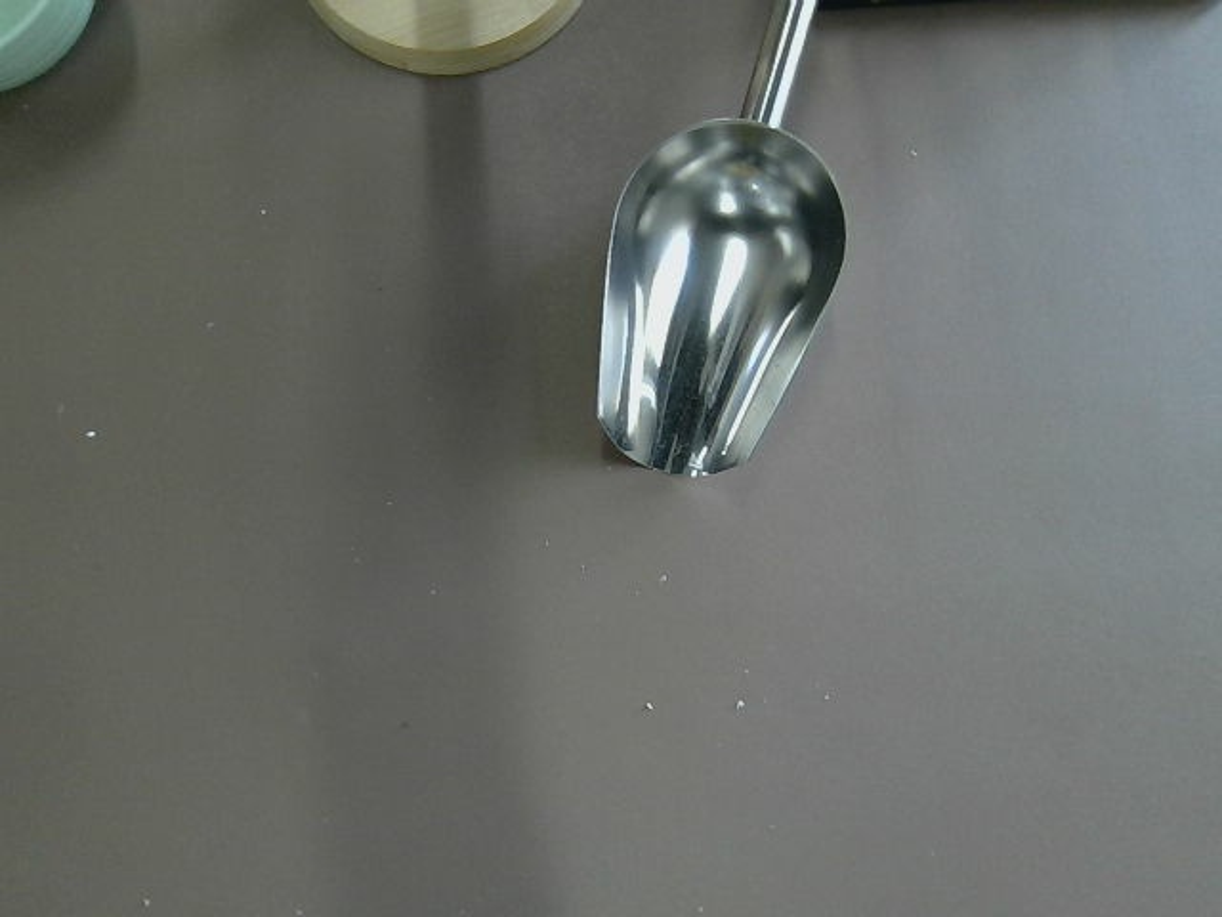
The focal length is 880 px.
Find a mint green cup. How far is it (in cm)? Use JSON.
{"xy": [41, 29], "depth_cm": 36.5}
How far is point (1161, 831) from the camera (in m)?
0.39
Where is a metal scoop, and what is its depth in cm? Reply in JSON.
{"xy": [728, 237], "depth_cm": 37.9}
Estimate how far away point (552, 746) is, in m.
0.39
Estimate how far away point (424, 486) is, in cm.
39.6
